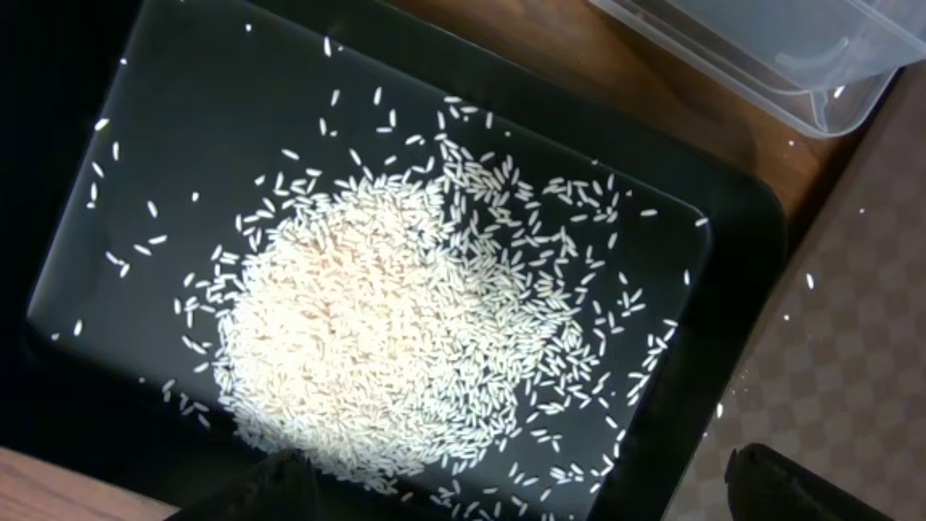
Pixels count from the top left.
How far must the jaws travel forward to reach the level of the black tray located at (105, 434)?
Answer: 0.082 m
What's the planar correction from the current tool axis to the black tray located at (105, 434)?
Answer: left 0.158 m / down 0.064 m
